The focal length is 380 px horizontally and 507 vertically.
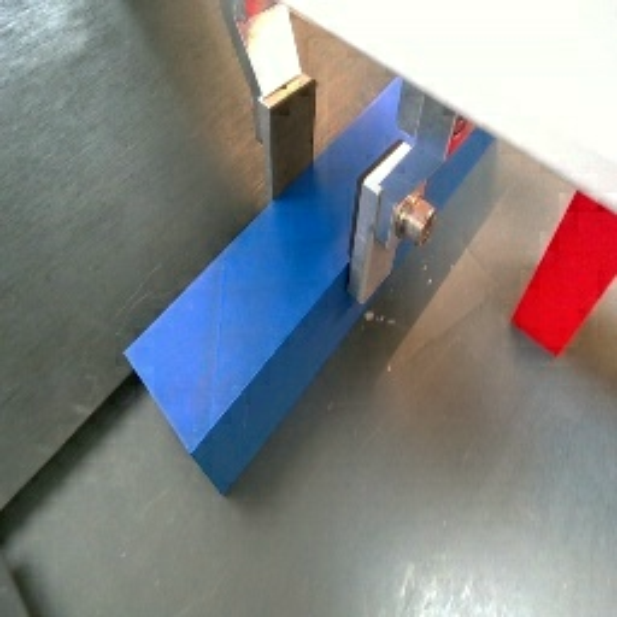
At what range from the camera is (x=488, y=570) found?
0.394ft

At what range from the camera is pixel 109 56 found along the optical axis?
149mm

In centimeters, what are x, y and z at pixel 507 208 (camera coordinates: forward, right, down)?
(18.6, 10.2, -3.8)

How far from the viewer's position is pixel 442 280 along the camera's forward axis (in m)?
0.170

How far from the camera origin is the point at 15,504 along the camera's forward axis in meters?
0.140

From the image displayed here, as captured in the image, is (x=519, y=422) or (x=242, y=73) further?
(x=242, y=73)

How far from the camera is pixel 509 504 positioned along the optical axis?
5.03 inches

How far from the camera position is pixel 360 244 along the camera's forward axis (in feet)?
0.449

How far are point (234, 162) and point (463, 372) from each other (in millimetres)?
120

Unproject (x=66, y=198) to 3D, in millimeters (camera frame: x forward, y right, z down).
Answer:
(142, -89, -32)

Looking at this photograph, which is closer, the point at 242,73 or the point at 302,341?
the point at 302,341

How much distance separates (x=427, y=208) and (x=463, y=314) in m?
0.053

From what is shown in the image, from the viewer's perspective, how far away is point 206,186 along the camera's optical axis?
0.166m

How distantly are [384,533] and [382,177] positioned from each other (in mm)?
90

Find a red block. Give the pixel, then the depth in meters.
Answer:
(572,273), 0.128 meters

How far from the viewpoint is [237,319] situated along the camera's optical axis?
0.140 metres
